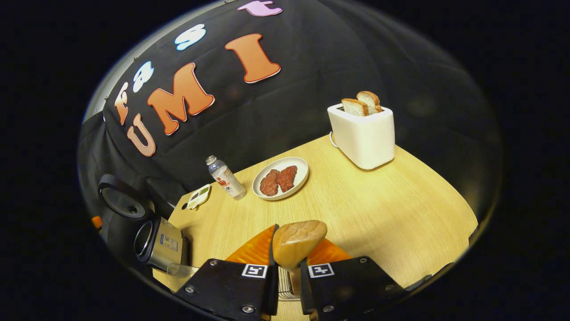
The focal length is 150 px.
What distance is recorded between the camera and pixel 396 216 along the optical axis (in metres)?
0.200

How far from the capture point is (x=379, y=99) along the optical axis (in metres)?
0.534

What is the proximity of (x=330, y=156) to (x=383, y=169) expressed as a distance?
202 millimetres

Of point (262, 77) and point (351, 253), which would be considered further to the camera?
point (262, 77)

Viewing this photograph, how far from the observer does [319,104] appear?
0.574m

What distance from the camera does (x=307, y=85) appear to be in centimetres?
52.2

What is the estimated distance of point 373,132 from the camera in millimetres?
265

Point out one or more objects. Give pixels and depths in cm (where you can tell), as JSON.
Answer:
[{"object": "wooden spoon", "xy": [298, 242], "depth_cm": 8.0}, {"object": "round plate", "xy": [300, 176]}]

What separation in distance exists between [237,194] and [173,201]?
932 mm

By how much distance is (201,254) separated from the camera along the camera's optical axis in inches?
11.81

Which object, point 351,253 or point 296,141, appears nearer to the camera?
point 351,253

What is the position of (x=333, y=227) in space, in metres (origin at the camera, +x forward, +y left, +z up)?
(0.257, -0.097, -0.149)

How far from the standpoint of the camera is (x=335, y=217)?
0.275 metres

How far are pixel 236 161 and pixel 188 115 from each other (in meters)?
0.380

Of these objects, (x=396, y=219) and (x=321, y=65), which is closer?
(x=396, y=219)

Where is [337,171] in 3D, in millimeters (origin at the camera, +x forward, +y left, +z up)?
(397, -150, -27)

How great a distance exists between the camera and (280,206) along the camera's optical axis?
37.9 centimetres

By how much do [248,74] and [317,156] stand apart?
484mm
